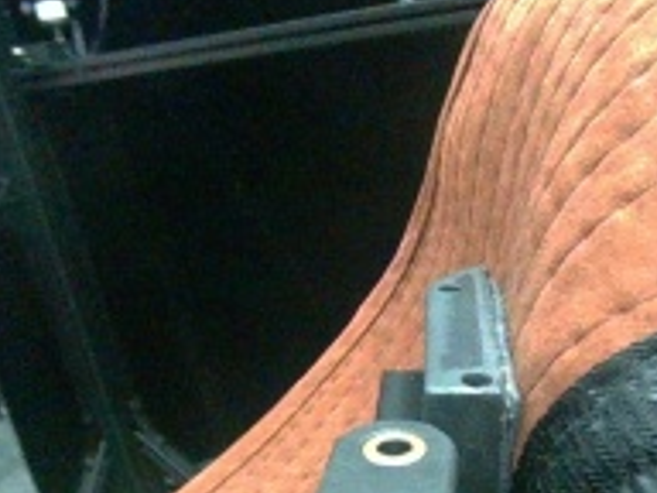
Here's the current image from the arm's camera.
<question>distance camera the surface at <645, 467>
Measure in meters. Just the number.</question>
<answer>0.064</answer>
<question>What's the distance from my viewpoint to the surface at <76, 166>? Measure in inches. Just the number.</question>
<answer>55.6</answer>
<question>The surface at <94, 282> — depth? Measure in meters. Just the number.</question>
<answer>1.433</answer>
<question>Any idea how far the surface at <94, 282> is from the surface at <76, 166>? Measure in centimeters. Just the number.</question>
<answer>21.0</answer>
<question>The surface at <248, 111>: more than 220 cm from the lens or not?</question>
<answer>no</answer>
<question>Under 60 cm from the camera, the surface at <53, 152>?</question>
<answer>no</answer>
